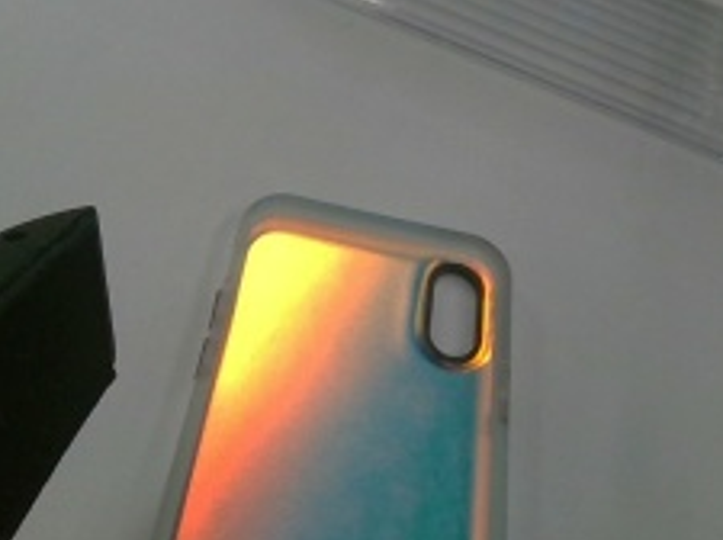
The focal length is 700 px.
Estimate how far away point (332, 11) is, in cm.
24.7
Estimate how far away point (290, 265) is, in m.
0.189
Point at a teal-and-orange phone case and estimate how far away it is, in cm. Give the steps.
Location: (345, 432)
Edges: (192, 402), (507, 409)
Span in pixels = √((507 - 192)² + (409 - 402)²) = 315 px
Real span ≈ 7.8 cm
Distance from the camera = focal length · real span / span in pixels = 700 · 7.8 / 315 = 17.3 cm
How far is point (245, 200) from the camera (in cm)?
19.8
